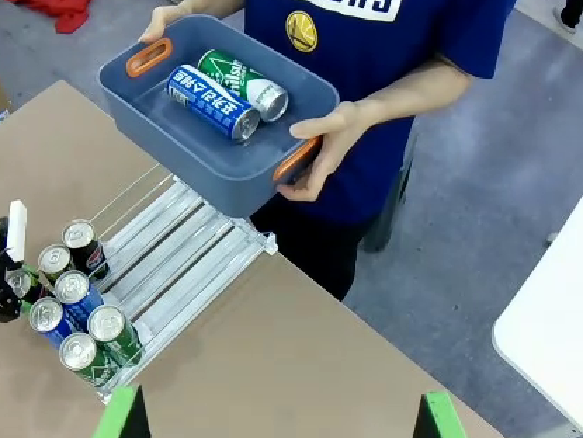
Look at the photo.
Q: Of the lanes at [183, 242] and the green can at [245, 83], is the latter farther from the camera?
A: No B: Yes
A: A: No
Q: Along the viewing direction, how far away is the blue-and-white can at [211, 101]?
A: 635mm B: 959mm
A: A: 635mm
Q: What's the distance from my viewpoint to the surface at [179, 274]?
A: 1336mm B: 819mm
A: B: 819mm
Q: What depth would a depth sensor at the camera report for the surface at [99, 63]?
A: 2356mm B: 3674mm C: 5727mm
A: A: 2356mm
